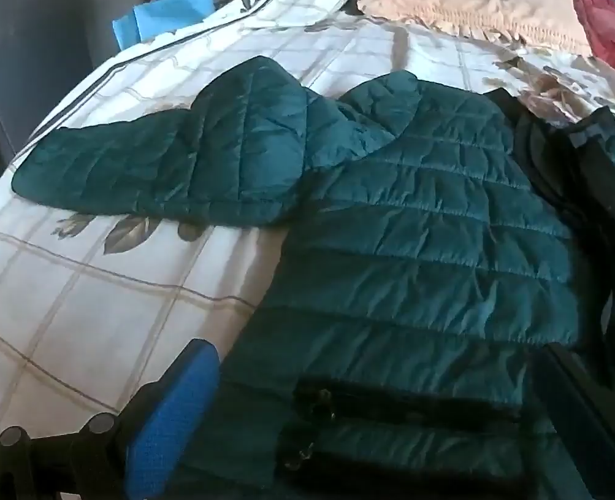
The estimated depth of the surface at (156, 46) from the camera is 59.0 cm.
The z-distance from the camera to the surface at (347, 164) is 28.8 cm.
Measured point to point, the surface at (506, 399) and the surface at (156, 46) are 73.2 cm apart.
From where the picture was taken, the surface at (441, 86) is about 37.0 cm away.
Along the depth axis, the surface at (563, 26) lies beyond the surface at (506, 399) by 54.6 cm.
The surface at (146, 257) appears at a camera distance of 28.5 cm.
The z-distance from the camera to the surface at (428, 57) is 52.1 cm.
